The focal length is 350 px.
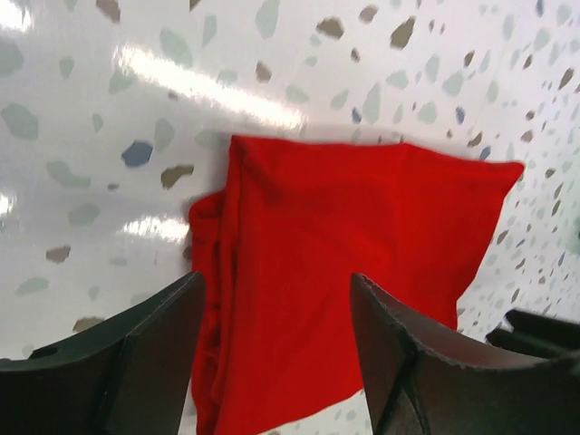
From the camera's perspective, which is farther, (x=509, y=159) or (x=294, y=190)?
(x=509, y=159)

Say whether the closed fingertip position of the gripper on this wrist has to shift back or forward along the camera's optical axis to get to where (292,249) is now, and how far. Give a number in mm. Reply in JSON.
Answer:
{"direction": "forward", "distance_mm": 73}

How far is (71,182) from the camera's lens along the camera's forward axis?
169mm

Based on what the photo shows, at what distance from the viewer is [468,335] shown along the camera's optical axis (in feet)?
1.382

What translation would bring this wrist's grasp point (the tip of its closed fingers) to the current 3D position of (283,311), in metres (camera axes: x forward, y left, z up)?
(0.077, 0.000, -0.033)

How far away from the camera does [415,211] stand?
267mm

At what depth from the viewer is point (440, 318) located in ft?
1.089

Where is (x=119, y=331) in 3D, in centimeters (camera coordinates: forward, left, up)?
(8.4, 4.2, -2.7)

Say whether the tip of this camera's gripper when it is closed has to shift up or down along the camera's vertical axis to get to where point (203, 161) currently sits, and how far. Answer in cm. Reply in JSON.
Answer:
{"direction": "up", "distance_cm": 5.7}

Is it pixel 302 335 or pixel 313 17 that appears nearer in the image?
pixel 313 17

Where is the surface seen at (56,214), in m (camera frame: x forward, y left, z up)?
(0.170, 0.116, 0.003)

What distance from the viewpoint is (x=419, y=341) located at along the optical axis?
0.256 ft

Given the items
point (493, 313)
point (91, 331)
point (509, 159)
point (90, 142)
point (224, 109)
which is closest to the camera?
point (91, 331)

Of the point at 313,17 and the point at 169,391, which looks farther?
the point at 313,17

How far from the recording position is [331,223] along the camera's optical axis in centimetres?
22.8

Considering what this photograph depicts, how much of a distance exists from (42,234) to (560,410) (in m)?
0.202

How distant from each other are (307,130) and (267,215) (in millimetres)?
61

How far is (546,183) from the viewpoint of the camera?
396mm

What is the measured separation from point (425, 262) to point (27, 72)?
28.2 cm

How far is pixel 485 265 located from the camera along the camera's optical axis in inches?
15.24

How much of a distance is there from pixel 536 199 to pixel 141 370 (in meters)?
0.444

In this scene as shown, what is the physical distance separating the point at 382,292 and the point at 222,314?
118 mm

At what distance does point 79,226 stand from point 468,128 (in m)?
0.298

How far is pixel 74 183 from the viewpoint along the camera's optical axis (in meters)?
0.170

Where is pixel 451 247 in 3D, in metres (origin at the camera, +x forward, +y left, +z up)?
(0.303, -0.134, -0.024)

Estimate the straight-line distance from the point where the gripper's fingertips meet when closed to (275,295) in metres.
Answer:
0.075

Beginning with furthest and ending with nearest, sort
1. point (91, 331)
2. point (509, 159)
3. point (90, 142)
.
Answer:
point (509, 159) > point (90, 142) > point (91, 331)
